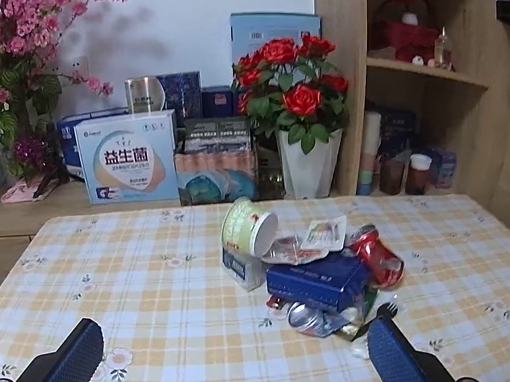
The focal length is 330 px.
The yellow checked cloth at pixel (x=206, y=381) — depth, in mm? around 373 millimetres
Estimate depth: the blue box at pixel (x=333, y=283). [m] around 0.415 metres
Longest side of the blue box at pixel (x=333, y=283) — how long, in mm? around 138 millimetres
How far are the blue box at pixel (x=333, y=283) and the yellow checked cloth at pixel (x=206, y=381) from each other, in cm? around 20.7 centimetres
